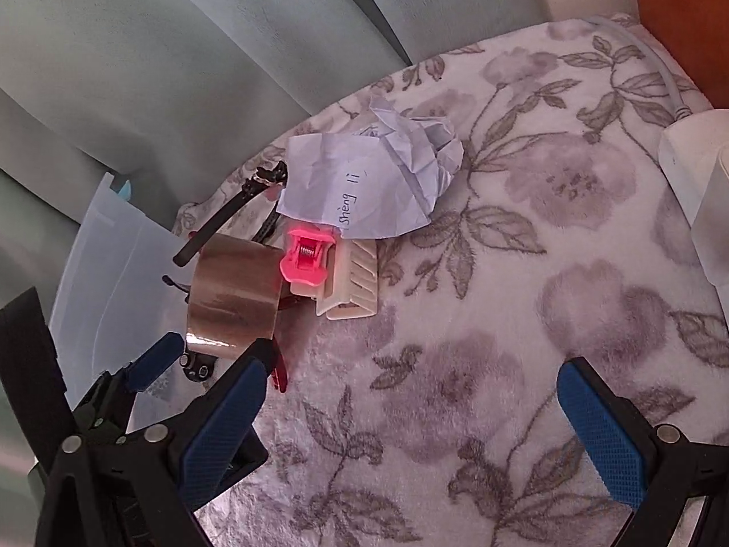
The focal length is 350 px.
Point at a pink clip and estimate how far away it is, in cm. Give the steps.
Pixel: (305, 258)
Opposite edges: (301, 283), (313, 224)
Span in pixels = sqrt((313 - 301)^2 + (283 - 224)^2) = 60 px
True span ≈ 3.4 cm
Distance from the camera = focal length * true span / span in pixels = 350 * 3.4 / 60 = 19.8 cm
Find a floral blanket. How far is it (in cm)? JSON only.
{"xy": [429, 464], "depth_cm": 15.0}
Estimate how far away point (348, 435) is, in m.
0.181
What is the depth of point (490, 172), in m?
0.205
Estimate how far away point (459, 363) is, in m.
0.167
